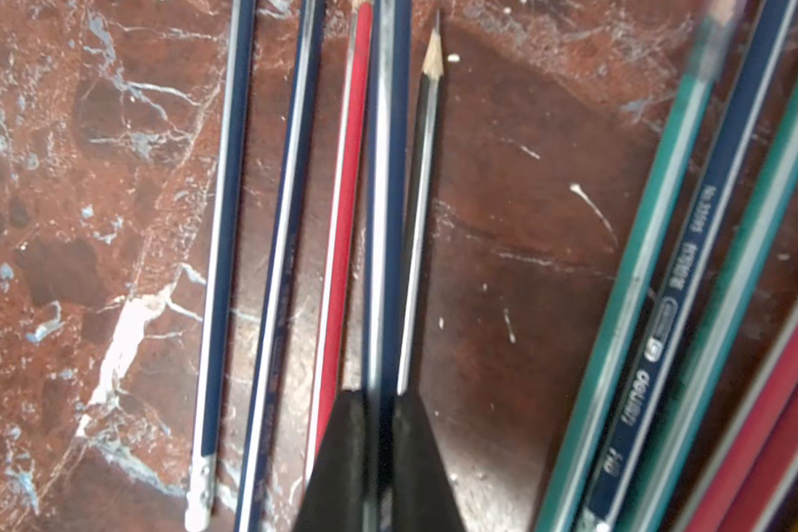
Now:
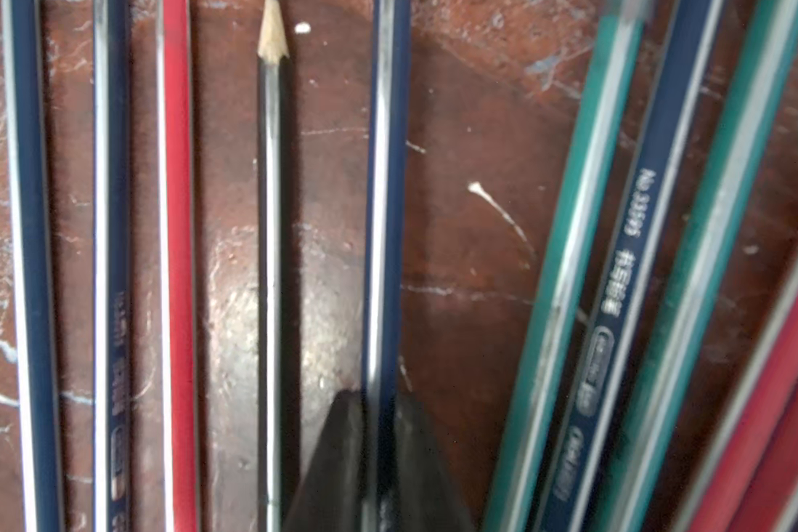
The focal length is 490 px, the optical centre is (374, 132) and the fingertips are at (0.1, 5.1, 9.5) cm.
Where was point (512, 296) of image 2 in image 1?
[598, 272]
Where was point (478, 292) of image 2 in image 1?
[572, 266]
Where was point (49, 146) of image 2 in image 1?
[247, 121]
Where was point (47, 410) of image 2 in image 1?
[222, 320]
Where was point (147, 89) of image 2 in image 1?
[327, 88]
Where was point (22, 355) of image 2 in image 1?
[205, 277]
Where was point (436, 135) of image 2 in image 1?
[549, 147]
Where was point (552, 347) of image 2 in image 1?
[629, 307]
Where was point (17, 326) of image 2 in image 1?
[209, 254]
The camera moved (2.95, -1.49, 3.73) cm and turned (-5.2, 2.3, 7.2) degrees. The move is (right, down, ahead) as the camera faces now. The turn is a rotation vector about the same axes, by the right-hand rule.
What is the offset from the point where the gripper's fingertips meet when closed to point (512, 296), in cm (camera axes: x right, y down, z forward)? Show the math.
Same point in image 1: (598, 272)
Lens distortion: small
With the camera's turn undone = (598, 272) rotated by (5.2, -2.3, -7.2) degrees = (583, 196)
Shift in y = 196 − 296 = -100 px
Pixels from centre = 196 − 132 = 64 px
Depth = (focal length × move down − pixels from centre × move ahead) / shift = (490 × (-1.49) − 64 × 3.73) / (-100) = (-730.1 − 238.72) / (-100) = -968.82 / (-100) = 9.7 cm
Right of the camera ≈ 2.7 cm
Down from the camera ≈ 3.0 cm
From the fingertips = (right, down, depth) − fingertips = (2.7, 3.0, 9.7) − (0.1, 5.1, 9.5) = (2.6, -2.1, 0.2) cm
Between the fingers? maybe
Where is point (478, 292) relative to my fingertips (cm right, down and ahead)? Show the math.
Same point in image 1: (572, 266)
Lens distortion: small
With the camera's turn undone = (572, 266) rotated by (5.2, -2.3, -7.2) degrees = (558, 194)
Shift in y = 194 − 292 = -98 px
Pixels from centre = 194 − 132 = 62 px
Depth = (focal length × move down − pixels from centre × move ahead) / shift = (490 × (-1.49) − 62 × 3.73) / (-98) = (-730.1 − 231.26) / (-98) = -961.36 / (-98) = 9.8 cm
Right of the camera ≈ 2.1 cm
Down from the camera ≈ 3.0 cm
From the fingertips = (right, down, depth) − fingertips = (2.1, 3.0, 9.8) − (0.1, 5.1, 9.5) = (2.0, -2.1, 0.3) cm
Between the fingers? maybe
